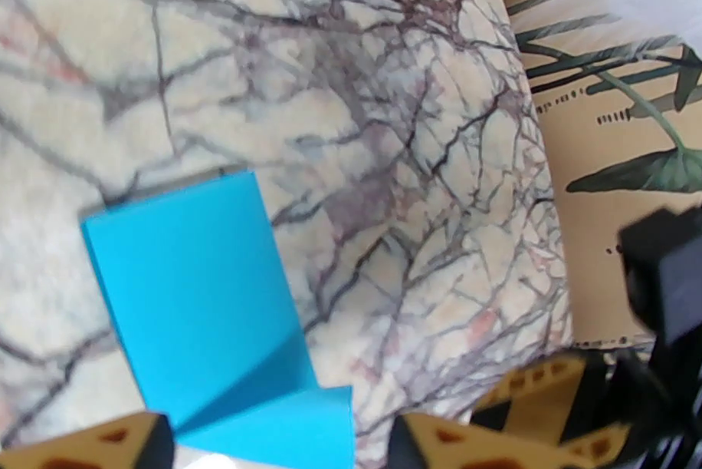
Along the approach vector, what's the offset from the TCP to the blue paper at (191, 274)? About 12.7 centimeters, forward only.
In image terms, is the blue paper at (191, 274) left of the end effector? Yes.
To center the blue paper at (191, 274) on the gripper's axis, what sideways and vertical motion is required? Move the gripper 3.2 centimeters to the left and 6.0 centimeters down.
